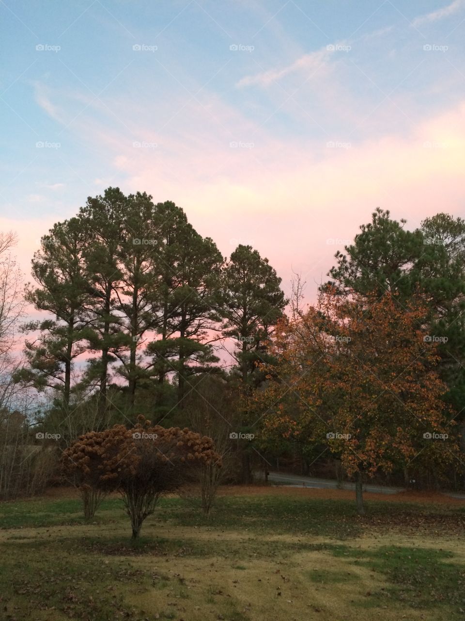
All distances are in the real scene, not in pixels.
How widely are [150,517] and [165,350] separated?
14.5 m

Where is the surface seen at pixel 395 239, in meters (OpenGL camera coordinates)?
(8.02, 3.46, -25.80)

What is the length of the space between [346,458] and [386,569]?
7.62 metres

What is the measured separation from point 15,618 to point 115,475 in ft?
14.1

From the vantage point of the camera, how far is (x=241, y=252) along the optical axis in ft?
111

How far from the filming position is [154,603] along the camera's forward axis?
7.58 metres

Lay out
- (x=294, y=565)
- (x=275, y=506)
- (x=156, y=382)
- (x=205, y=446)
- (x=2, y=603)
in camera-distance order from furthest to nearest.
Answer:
1. (x=156, y=382)
2. (x=275, y=506)
3. (x=205, y=446)
4. (x=294, y=565)
5. (x=2, y=603)

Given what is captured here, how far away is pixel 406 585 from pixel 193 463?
193 inches

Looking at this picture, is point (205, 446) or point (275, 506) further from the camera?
point (275, 506)

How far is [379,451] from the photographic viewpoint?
57.8 feet

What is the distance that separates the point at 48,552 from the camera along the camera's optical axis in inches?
419

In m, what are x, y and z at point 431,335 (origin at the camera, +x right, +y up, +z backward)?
(8.51, -1.07, -22.47)

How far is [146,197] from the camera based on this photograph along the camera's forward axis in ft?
111

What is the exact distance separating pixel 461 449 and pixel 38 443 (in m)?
24.8

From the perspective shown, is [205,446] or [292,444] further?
[292,444]

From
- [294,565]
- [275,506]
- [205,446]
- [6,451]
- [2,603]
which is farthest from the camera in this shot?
[6,451]

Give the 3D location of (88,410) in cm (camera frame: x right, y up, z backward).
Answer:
(-740, -513, -2700)

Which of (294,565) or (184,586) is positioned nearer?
(184,586)

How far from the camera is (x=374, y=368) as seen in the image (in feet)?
61.1

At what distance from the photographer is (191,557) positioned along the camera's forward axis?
35.2 ft

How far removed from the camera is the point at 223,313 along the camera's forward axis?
108 feet

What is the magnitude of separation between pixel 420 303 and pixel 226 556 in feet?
47.4

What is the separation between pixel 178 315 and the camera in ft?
109
